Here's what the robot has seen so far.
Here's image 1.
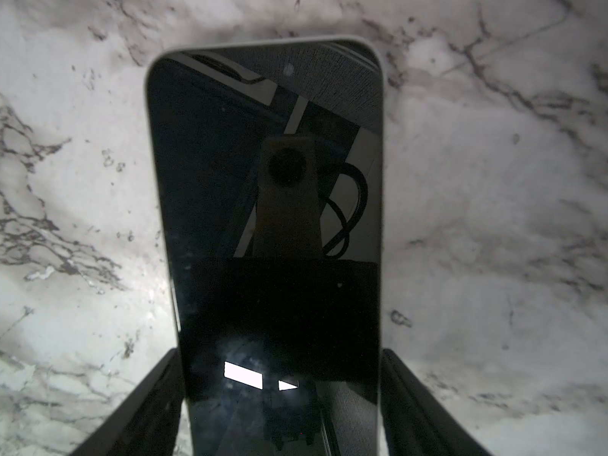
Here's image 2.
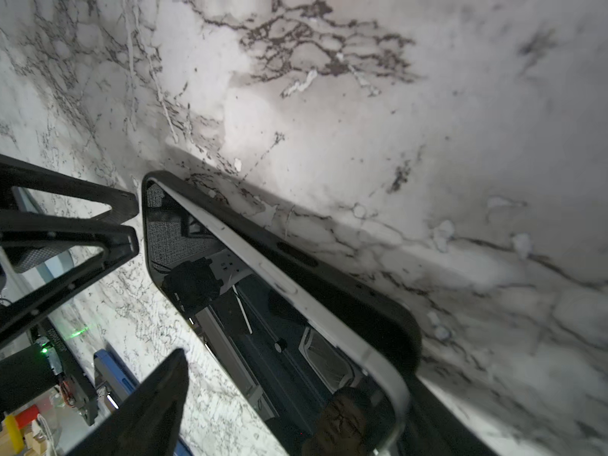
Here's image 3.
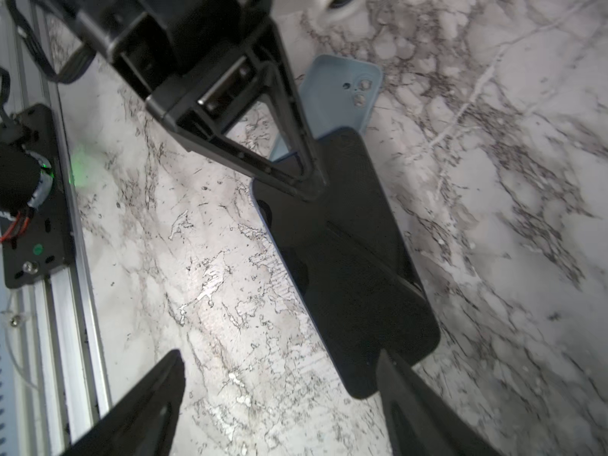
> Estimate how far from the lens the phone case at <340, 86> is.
approximately 10.4 in
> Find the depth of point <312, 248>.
approximately 5.9 in
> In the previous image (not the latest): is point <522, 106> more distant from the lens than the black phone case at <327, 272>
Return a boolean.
false
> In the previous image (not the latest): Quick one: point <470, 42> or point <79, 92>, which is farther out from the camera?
point <79, 92>
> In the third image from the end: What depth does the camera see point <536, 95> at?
approximately 3.3 in
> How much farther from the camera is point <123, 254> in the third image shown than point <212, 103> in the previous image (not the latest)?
5.0 in
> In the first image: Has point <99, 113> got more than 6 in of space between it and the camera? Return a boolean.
false
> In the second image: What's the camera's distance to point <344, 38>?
approximately 3.3 in
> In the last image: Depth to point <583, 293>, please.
approximately 8.3 in
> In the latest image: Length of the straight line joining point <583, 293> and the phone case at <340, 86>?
approximately 10.1 in
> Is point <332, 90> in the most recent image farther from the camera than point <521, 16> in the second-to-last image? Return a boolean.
true
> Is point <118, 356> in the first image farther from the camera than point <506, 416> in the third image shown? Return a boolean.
false
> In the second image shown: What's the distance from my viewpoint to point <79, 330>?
approximately 11.3 in
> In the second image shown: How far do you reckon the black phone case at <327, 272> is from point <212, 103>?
approximately 3.5 in
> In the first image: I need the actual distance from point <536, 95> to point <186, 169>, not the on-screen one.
approximately 4.4 in
